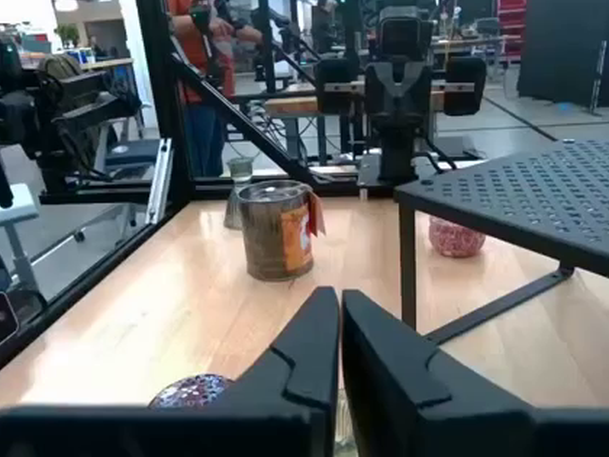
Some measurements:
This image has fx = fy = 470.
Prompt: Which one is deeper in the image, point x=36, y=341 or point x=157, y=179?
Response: Looks like point x=157, y=179.

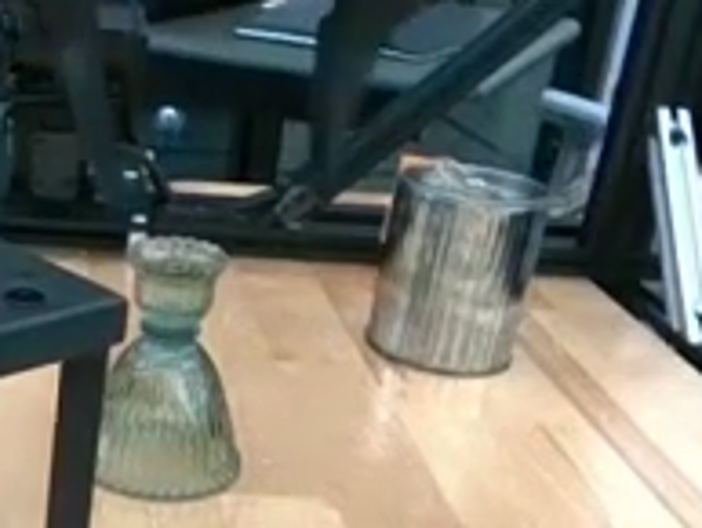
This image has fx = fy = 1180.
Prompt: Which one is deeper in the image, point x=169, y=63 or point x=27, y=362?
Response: Looks like point x=169, y=63.

